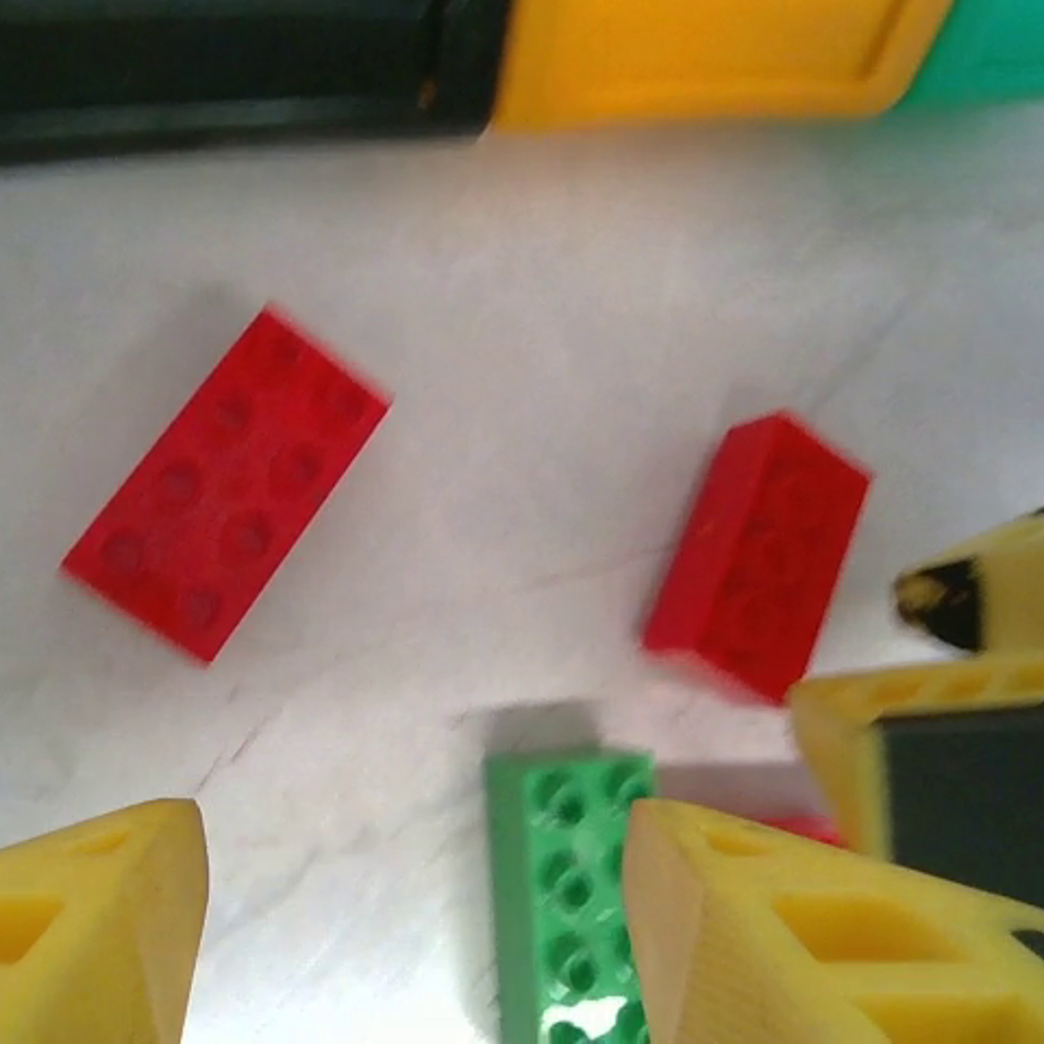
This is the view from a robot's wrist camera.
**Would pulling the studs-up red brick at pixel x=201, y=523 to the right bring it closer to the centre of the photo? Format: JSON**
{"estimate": "yes"}

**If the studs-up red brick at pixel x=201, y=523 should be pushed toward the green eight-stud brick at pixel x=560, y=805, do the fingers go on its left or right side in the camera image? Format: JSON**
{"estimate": "left"}

